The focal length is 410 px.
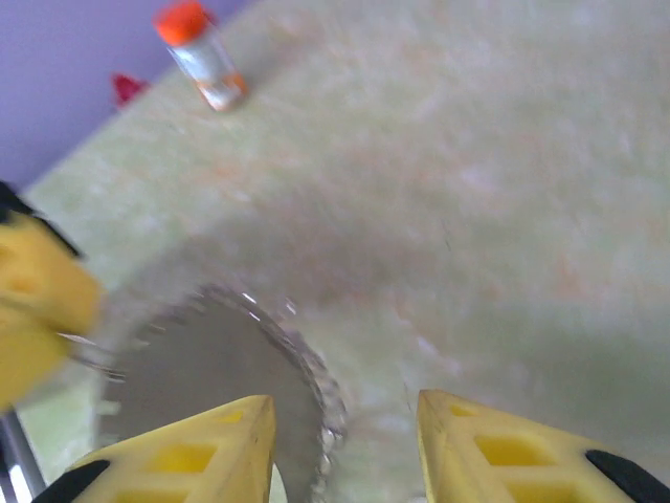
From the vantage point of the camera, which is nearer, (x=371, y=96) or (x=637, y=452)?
(x=637, y=452)

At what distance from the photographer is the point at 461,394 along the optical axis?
0.834ft

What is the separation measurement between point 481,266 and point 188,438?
0.259 meters

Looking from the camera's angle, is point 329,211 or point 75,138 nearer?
point 329,211

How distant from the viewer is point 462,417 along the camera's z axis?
0.077 metres

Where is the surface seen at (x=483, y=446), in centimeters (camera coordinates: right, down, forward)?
(2.5, 3.4, 7.1)

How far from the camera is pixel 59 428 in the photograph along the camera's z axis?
1.070 feet

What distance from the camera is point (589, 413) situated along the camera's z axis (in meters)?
0.229

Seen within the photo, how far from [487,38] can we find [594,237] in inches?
10.11

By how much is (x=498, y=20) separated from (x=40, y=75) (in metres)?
0.597

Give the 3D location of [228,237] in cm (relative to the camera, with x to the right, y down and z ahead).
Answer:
(-10.2, -1.4, 38.1)

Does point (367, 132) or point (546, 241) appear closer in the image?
point (546, 241)

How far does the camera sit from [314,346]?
300mm

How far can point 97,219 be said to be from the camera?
0.453 meters

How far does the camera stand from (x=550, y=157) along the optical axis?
0.325 metres

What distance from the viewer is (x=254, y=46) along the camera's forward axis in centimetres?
55.2

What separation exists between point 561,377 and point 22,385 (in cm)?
26.0

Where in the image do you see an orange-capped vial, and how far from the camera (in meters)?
(200, 53), 0.429 meters
